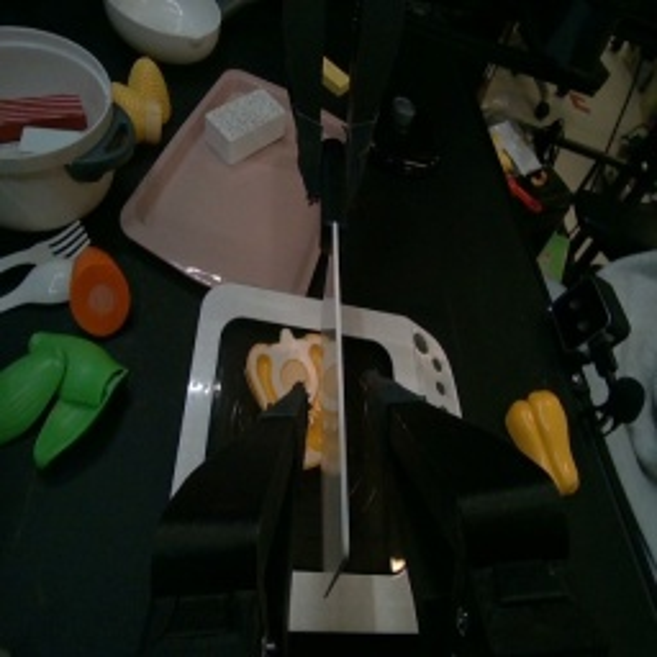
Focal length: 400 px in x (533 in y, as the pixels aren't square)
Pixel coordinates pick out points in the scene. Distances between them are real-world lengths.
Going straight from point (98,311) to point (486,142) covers 44.7 centimeters.
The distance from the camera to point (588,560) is 27.4 centimeters.
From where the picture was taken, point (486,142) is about 49.1 centimeters away.
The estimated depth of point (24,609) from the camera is 18.8 centimeters.
